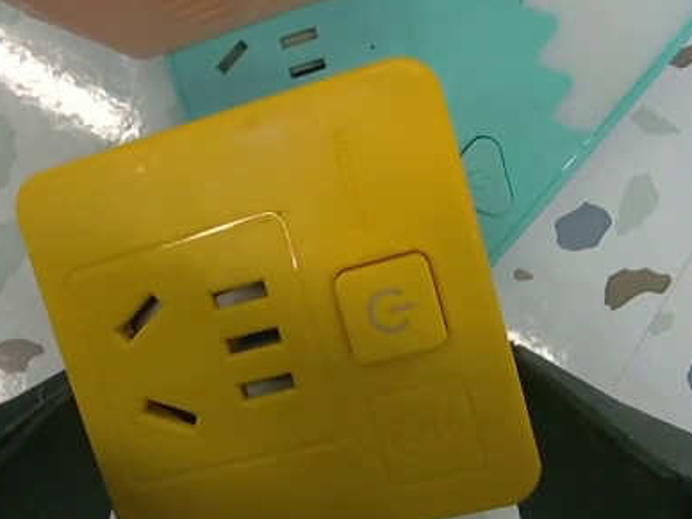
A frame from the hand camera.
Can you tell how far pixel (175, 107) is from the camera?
6.9 inches.
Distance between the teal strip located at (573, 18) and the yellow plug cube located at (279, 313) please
3.6 inches.
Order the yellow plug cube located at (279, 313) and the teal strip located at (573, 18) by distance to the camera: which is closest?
The yellow plug cube.
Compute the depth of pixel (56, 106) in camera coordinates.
6.7 inches.
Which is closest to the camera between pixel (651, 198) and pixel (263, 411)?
Pixel (263, 411).
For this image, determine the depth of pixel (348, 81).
3.4 inches.
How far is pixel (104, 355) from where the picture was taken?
3.6 inches.
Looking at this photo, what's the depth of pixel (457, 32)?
5.6 inches.
